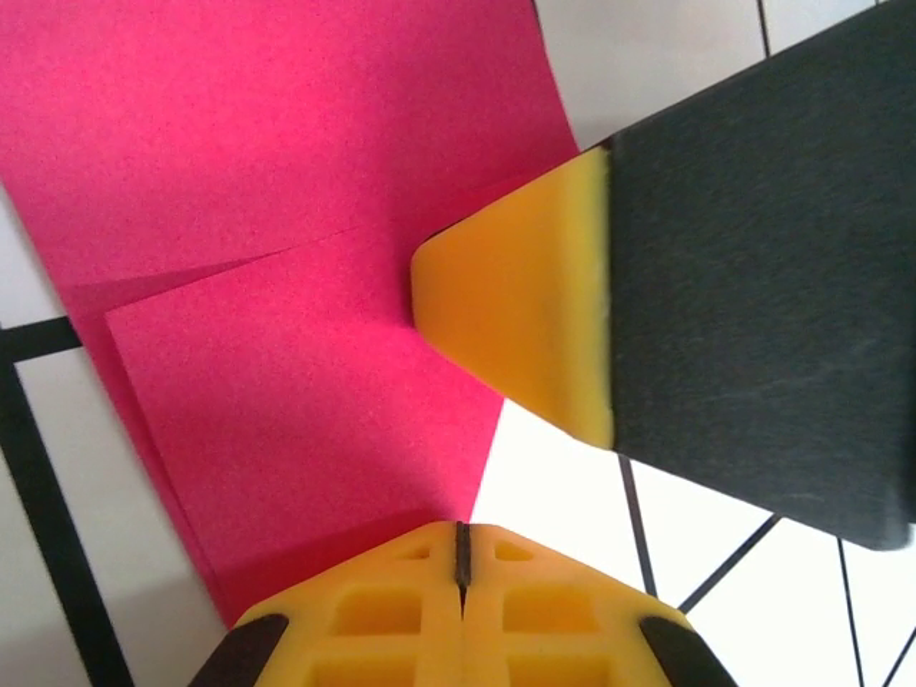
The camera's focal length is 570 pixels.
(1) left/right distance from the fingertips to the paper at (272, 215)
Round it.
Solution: 3 centimetres left
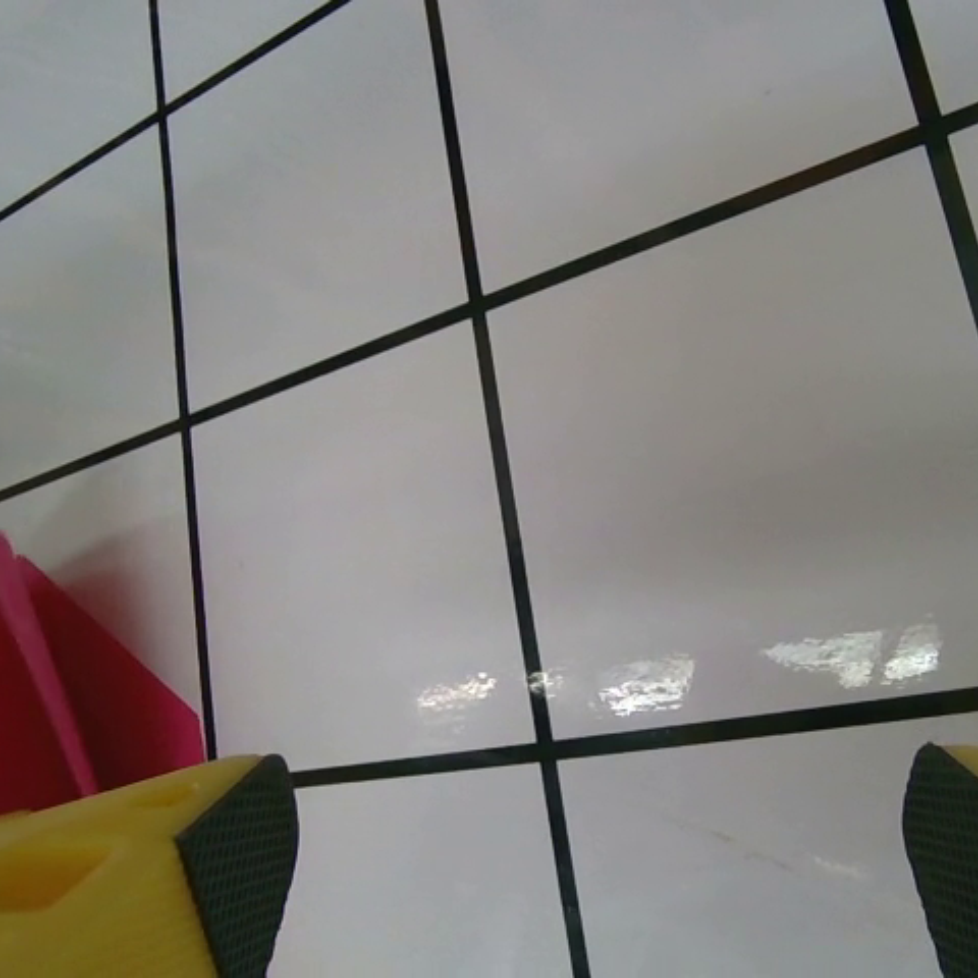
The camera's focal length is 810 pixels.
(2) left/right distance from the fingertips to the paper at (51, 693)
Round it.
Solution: 15 centimetres left
